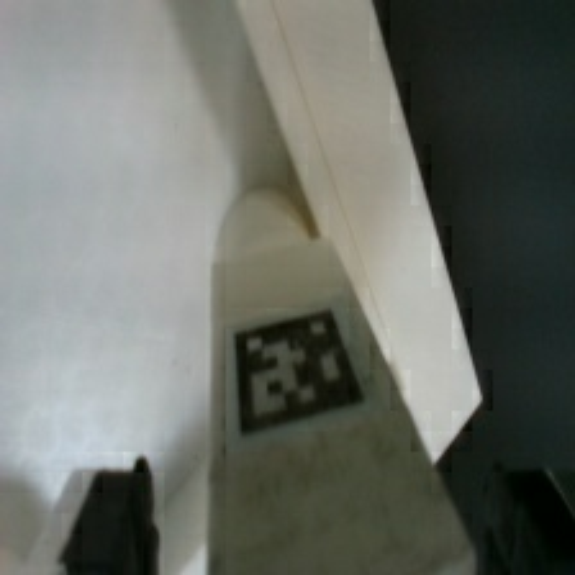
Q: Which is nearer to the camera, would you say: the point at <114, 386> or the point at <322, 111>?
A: Between the point at <114, 386> and the point at <322, 111>, the one that comes first in depth is the point at <322, 111>.
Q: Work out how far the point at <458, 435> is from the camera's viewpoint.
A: In camera coordinates, the point at <458, 435> has a depth of 6.5 inches.
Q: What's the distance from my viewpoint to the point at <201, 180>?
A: Looking through the camera, the point at <201, 180> is about 4.8 inches away.
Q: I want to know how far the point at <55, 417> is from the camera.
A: In camera coordinates, the point at <55, 417> has a depth of 5.1 inches.
